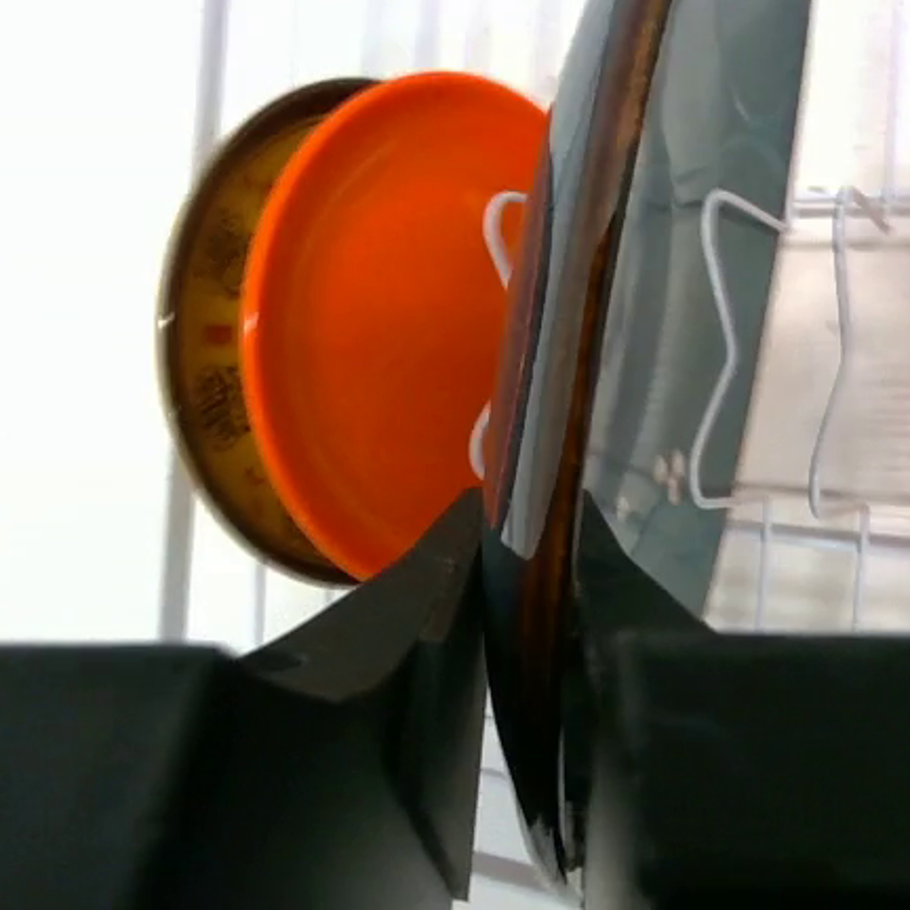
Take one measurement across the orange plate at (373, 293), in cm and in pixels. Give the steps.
Real size ≈ 12.2 cm
Edges: (327, 554), (419, 75)
Size in the image = sqrt((419 - 327)^2 + (554 - 75)^2) = 488 px
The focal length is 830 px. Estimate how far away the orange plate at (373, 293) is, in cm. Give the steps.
Depth = focal length * real size / size in the image = 830 * 12.2 / 488 = 20.8 cm
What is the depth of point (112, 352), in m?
0.389
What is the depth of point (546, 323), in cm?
9.3
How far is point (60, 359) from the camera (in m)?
0.401
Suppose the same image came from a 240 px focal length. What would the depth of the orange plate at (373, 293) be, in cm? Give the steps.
Depth = focal length * real size / size in the image = 240 * 12.2 / 488 = 6.0 cm
